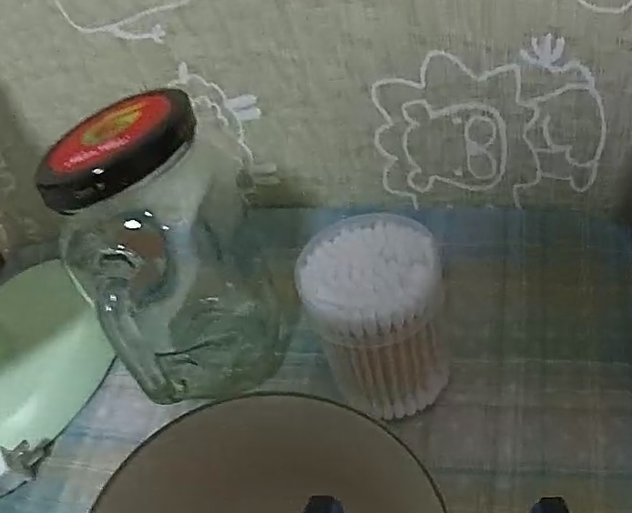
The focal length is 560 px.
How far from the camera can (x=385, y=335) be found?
8.12 inches

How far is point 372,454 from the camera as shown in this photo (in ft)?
0.530

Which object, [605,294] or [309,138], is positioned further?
[309,138]

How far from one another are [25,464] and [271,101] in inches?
9.61

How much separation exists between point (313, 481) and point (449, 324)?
0.129 metres

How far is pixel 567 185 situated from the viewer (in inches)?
11.52

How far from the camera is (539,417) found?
0.726 feet

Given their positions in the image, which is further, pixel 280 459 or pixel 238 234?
pixel 238 234

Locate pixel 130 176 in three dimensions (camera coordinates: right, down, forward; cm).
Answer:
(-6.8, -3.1, 19.8)

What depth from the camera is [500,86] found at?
0.269m

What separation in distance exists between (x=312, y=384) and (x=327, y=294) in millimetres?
75

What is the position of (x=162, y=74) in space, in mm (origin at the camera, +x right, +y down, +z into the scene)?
(-95, -111, 319)

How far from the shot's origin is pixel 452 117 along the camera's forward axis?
29.0 cm

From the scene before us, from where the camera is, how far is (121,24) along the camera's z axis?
0.301 meters

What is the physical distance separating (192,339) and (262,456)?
0.076m

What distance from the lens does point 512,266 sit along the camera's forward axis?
0.289 meters

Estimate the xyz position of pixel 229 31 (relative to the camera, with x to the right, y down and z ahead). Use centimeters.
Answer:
(-5.1, -12.5, 29.1)

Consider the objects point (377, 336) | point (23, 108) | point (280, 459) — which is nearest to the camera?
point (280, 459)

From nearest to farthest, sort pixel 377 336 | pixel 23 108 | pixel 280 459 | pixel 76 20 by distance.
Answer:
pixel 280 459
pixel 377 336
pixel 76 20
pixel 23 108

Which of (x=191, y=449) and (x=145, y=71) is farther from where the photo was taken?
(x=145, y=71)

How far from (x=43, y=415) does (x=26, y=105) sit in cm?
21.5

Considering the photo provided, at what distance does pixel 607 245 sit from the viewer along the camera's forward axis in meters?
0.276

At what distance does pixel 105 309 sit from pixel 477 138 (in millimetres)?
205
